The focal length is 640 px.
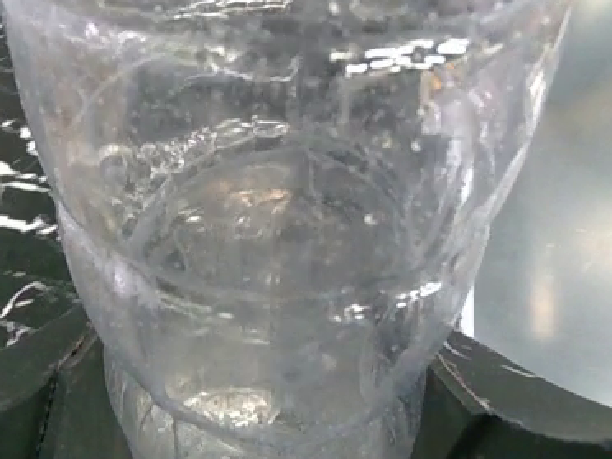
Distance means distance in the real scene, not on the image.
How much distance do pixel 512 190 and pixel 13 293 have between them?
457 mm

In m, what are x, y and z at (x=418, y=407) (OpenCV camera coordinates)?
(0.017, 0.027, 0.098)

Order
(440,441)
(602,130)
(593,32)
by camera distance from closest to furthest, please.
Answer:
(440,441) → (602,130) → (593,32)

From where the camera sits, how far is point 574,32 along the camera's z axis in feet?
2.343

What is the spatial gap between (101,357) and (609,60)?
2.420ft

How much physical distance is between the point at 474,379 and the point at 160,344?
43mm

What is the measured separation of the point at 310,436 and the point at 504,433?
0.031 metres

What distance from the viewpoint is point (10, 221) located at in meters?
0.525

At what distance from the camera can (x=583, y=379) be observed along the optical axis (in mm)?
563

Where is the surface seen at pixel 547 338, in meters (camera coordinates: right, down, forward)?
(0.209, 0.094, 0.571)

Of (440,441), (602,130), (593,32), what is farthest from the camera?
(593,32)

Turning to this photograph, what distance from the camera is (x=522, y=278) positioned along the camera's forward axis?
58.9 centimetres

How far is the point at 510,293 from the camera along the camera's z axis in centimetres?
58.1

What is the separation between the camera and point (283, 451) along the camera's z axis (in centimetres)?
9.2

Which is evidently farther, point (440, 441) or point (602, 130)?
point (602, 130)

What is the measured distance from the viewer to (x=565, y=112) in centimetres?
66.8

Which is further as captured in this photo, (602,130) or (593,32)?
(593,32)

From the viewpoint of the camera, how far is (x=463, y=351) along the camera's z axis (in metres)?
0.101

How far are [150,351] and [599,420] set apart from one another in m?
0.057

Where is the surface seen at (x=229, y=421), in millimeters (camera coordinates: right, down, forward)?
(-11, 27, 90)

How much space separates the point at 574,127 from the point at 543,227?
125 millimetres

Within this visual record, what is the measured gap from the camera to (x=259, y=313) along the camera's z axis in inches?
3.23
